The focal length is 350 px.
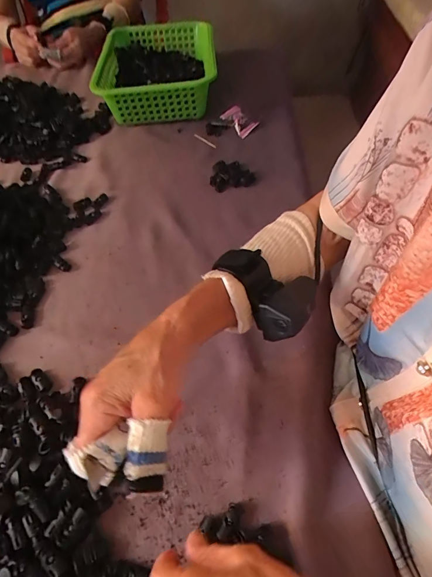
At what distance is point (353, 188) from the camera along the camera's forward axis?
287 millimetres

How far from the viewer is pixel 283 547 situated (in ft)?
0.914

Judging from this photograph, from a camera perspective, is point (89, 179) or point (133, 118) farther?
point (133, 118)

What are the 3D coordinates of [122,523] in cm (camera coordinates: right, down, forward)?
(-7.7, 19.4, 28.9)

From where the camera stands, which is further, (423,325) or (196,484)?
(196,484)

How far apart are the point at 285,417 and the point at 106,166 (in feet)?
1.539

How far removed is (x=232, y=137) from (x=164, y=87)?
5.63 inches

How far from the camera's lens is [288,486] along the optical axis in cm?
30.4

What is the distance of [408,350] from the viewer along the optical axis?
266 millimetres

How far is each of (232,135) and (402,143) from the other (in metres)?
0.465

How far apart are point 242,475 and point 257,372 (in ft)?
0.325

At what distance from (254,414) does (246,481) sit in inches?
2.34

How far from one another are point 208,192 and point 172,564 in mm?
451

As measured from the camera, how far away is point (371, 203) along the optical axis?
272 millimetres

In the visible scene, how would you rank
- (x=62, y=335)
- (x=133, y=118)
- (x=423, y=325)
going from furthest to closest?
(x=133, y=118) → (x=62, y=335) → (x=423, y=325)

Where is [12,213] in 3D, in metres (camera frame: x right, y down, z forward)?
(-0.281, -0.103, 0.481)

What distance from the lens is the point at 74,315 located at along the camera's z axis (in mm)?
420

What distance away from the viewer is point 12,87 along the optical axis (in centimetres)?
71.0

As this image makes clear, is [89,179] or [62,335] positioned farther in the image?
[89,179]

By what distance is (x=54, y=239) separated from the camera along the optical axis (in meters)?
0.478

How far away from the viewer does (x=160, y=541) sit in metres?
0.286

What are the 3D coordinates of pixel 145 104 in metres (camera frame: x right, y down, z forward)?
(-0.126, -0.330, 0.625)

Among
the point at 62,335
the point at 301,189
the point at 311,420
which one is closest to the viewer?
the point at 311,420
